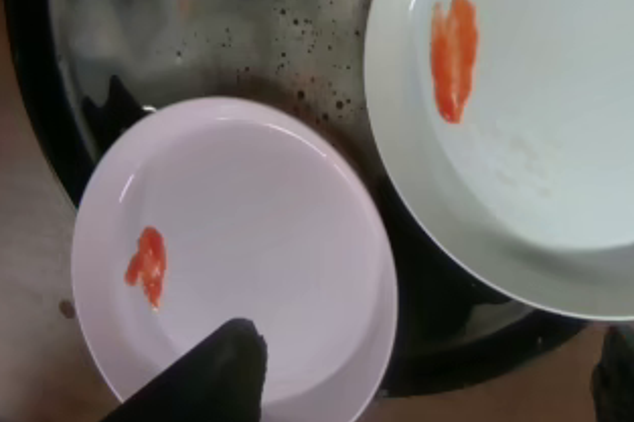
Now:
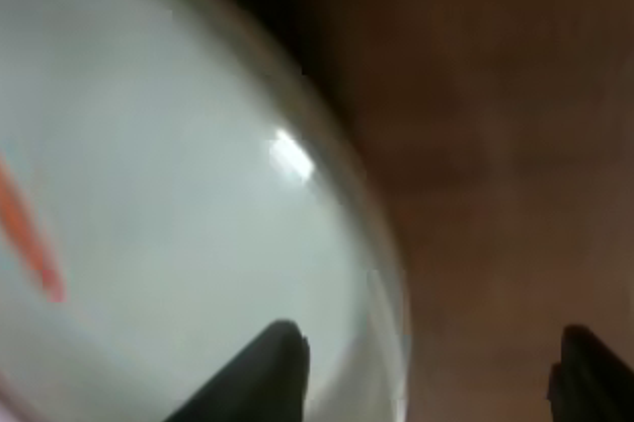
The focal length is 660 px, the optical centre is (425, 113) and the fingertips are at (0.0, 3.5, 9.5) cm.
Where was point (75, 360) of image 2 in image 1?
[440, 172]
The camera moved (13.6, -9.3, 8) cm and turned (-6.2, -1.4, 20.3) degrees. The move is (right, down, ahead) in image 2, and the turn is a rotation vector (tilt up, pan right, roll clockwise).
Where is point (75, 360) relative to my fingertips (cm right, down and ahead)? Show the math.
Match in image 1: (440, 172)
Lens distortion: small
With the camera's turn undone = (440, 172) rotated by (6.2, 1.4, -20.3) degrees = (463, 90)
Disparity in x = 463 - 75 = 388 px
Pixels from centre = 463 - 425 = 38 px
Depth = (focal length × move right - pixels from centre × move ahead) / disparity = (660 × 13.6 - 38 × 8) / 388 = (8976 - 304) / 388 = 8672 / 388 = 22.4 cm
Right of the camera ≈ -12.0 cm
Down from the camera ≈ 8.5 cm
Offset = (right, down, depth) - fingertips = (-12.0, 8.5, 22.4) - (0.0, 3.5, 9.5) = (-12.0, 5.0, 12.9) cm
Is that point where the fingertips would close? no
